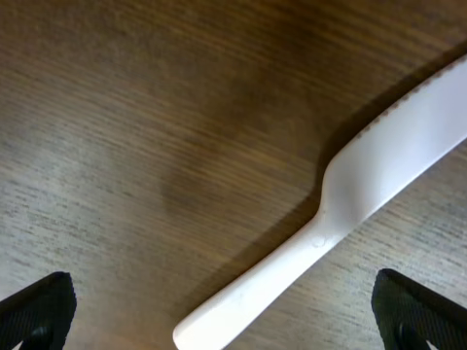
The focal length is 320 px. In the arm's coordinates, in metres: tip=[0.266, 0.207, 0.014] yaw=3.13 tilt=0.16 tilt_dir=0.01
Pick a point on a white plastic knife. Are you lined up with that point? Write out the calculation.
White plastic knife: at (463, 96)
Going straight down, the gripper lands at: (234, 239)
Offset right in the image ≈ 0.060 m
Offset up in the image ≈ 0.055 m
Image right, in the arm's axes = (cos(yaw), sin(yaw)) = (cos(3.13), sin(3.13)) = (-1.000, 0.012)
Image up, in the arm's axes = (-sin(yaw), cos(yaw)) = (-0.012, -1.000)
Move = offset right * image right + offset up * image up = 0.060 * (-1.000, 0.012) + 0.055 * (-0.012, -1.000) = (-0.061, -0.054) m
Goal = tip + move = (0.266, 0.207) + (-0.061, -0.054) = (0.205, 0.153) m
Distance to move = sqrt((-0.061)^2 + (-0.054)^2) = 0.081 m
Lined up (within 0.02 m)? 0.081 >= 0.02, so no
